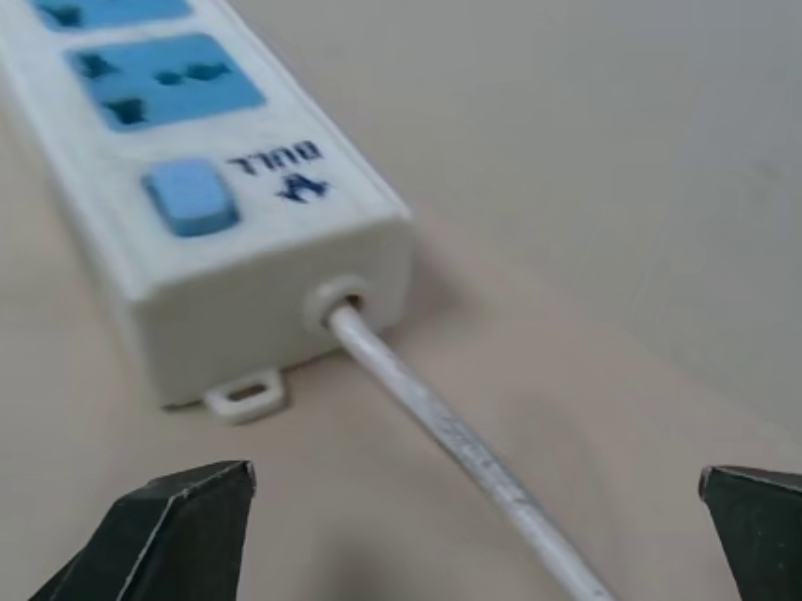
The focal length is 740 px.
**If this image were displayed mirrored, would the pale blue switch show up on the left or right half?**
right

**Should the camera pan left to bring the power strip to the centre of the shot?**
yes

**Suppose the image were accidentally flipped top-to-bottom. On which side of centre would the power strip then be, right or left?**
left

